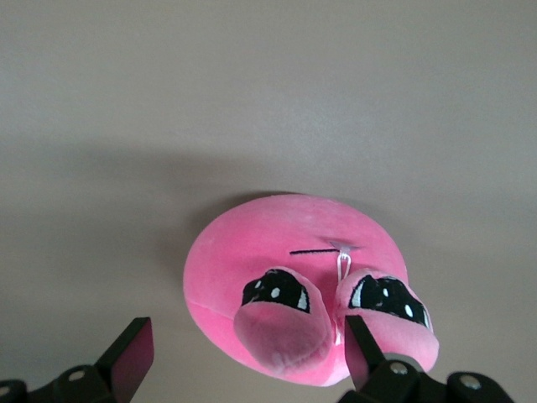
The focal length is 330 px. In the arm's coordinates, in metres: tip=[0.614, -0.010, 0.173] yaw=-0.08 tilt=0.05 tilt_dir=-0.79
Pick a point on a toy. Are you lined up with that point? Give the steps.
Toy: at (284, 264)
Spot straight below the gripper: (249, 305)
Gap right in the image: about 0.022 m
Gap up in the image: about 0.010 m
Image right, in the arm's axes = (cos(yaw), sin(yaw)) = (cos(-0.08), sin(-0.08)) = (0.997, -0.080)
Image up, in the arm's axes = (-sin(yaw), cos(yaw)) = (0.080, 0.997)
Move = gap right * image right + gap up * image up = 0.022 * (0.997, -0.080) + 0.010 * (0.080, 0.997) = (0.023, 0.008) m
New position = tip + move = (0.614, -0.010) + (0.023, 0.008) = (0.637, -0.002) m
Length of the move = sqrt(0.023^2 + 0.008^2) = 0.024 m
Lined up (within 0.02 m)? 0.024 >= 0.02, so no
